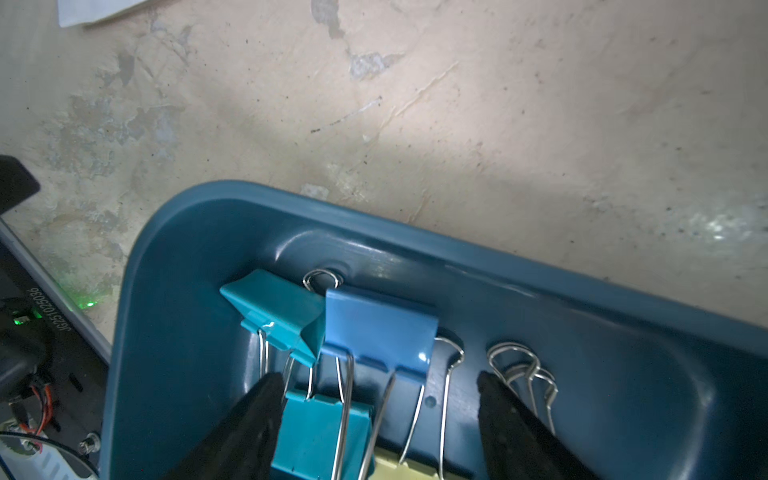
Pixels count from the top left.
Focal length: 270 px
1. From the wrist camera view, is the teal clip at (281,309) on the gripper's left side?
Yes
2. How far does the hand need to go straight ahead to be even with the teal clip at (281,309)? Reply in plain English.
Ignoring sideways offset, the teal clip at (281,309) is ahead of the fingertips along the tool axis by 37 millimetres.
